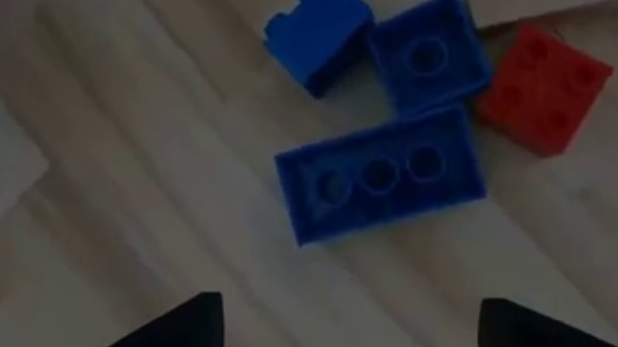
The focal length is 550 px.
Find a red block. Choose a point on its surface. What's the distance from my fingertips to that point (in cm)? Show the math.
Where the fingertips would meet: at (358, 314), depth ~ 10.9 cm
Red block: at (542, 83), depth ~ 17.3 cm
Ahead = object depth - fingertip depth = 17.3 - 10.9 = 6.4 cm
Right of the fingertips ~ 6.4 cm
Down from the fingertips ~ -6.2 cm
Total distance = sqrt(ahead**2 + right**2 + down**2) = sqrt(6.4**2 + 6.4**2 + (-6.2)**2) = 11.0 cm
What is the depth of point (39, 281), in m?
0.23
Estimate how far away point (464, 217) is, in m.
0.20
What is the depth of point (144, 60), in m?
0.21
